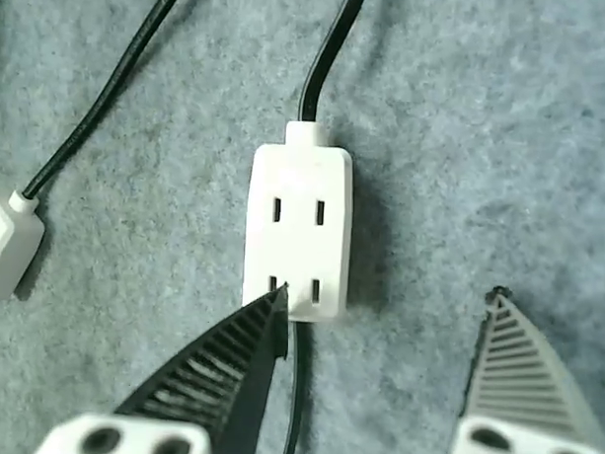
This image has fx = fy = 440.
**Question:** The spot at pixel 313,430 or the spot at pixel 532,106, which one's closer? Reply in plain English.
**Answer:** Should be the spot at pixel 532,106.

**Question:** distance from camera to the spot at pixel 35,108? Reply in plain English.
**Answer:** Estimated at 8.1 in.

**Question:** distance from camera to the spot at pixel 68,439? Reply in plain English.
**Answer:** 2.9 in from the camera.

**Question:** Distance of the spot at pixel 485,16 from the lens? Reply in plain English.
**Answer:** The depth is 4.6 in.

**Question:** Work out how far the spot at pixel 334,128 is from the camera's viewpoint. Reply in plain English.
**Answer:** 5.4 in.

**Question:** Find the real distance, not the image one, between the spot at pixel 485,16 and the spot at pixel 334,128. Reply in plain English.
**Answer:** Around 2.0 in, point to point.

